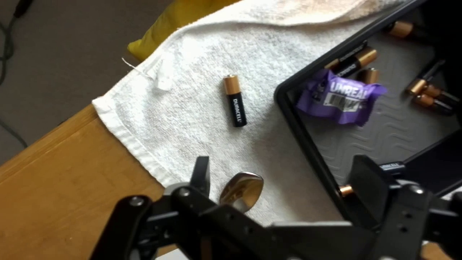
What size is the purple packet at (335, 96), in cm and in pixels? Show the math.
Actual size ≈ 5.8 cm
Endpoints: (305, 88), (372, 107)
Apparent size = √((372 - 305)² + (107 - 88)²) = 70 px
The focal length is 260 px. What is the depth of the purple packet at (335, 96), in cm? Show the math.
Distance from the camera = focal length · actual size / apparent size = 260 · 5.8 / 70 = 21.5 cm
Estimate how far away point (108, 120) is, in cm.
24.9
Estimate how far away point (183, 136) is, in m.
0.261
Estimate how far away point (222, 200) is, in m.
0.275
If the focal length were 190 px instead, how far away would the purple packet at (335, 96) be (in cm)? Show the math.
Distance from the camera = focal length · actual size / apparent size = 190 · 5.8 / 70 = 15.7 cm
